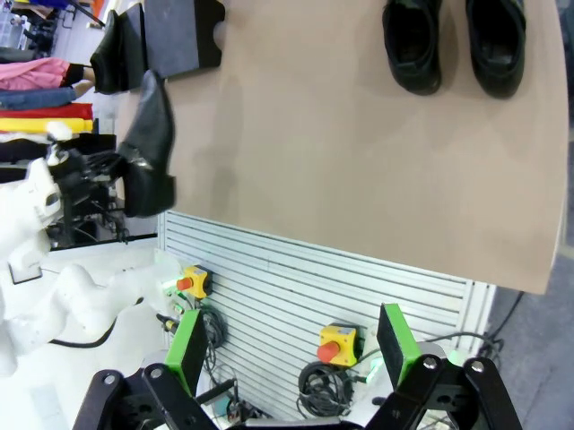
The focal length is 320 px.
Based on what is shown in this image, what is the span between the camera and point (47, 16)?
434.4cm

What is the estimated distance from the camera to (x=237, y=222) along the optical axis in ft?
2.25

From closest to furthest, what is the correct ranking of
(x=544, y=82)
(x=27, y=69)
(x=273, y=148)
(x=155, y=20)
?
(x=544, y=82) < (x=273, y=148) < (x=155, y=20) < (x=27, y=69)

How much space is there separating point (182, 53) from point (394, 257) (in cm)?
61.1

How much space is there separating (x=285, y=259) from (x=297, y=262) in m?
0.04

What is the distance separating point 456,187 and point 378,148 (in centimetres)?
13.6

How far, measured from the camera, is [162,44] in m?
0.67

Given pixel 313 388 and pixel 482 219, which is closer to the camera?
pixel 482 219

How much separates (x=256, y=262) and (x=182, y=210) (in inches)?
9.28

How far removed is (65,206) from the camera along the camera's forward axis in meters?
0.45

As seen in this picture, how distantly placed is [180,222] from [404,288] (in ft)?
2.42

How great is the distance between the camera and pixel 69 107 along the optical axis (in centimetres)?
158.8

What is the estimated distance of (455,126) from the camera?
1.354 ft

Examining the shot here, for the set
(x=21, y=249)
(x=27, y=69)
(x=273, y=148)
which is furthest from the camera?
(x=27, y=69)

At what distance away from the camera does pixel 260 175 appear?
2.080 feet

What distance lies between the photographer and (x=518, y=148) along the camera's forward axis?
0.36 m

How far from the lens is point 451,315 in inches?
22.22

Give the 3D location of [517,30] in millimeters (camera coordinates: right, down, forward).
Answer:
(280, -234, 274)

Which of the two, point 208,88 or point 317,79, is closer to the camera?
point 317,79

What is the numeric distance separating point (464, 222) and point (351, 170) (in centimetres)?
19.8

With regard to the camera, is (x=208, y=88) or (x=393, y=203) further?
(x=208, y=88)

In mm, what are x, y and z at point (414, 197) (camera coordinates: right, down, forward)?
(189, -36, 462)

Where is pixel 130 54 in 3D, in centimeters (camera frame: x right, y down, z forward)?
(-44.2, -46.9, 75.3)
